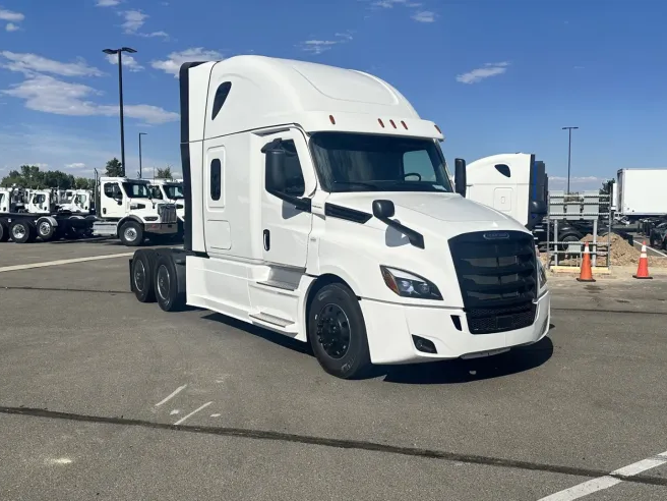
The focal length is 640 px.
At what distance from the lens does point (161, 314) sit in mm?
9332

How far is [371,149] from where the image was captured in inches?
259

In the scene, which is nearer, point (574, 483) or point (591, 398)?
point (574, 483)

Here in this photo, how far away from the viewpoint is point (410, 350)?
5336 mm

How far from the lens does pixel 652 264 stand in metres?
15.7

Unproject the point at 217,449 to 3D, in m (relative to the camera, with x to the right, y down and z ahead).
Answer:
(-0.79, 1.34, 4.32)

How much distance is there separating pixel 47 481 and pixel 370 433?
2.13m

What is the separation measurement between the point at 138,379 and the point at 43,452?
5.68 feet

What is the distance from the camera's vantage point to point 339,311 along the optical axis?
589cm

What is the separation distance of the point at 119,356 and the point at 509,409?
410 cm

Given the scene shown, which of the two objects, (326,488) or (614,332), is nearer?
(326,488)

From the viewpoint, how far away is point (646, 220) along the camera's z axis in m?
31.5

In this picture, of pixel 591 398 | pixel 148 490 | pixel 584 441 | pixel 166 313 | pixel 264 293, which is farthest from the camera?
pixel 166 313

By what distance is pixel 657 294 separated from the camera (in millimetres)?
11375

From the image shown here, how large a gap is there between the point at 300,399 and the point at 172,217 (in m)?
19.0

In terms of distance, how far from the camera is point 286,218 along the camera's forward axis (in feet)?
21.5

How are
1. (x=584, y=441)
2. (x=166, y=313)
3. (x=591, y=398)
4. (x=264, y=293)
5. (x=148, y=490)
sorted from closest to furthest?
(x=148, y=490) → (x=584, y=441) → (x=591, y=398) → (x=264, y=293) → (x=166, y=313)

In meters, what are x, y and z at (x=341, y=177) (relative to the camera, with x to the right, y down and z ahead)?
(0.08, -0.71, 6.26)

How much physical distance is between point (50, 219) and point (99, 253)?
7.40 meters

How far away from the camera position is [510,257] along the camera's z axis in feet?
18.5

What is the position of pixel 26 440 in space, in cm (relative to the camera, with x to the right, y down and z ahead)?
(-215, 133, 450)

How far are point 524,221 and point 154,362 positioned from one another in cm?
1324
